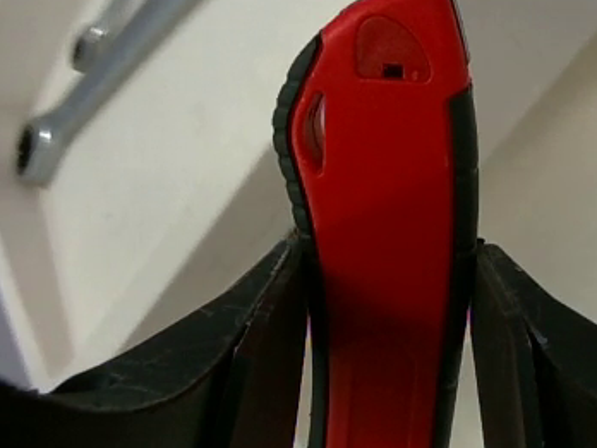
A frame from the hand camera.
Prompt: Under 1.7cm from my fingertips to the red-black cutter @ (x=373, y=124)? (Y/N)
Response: N

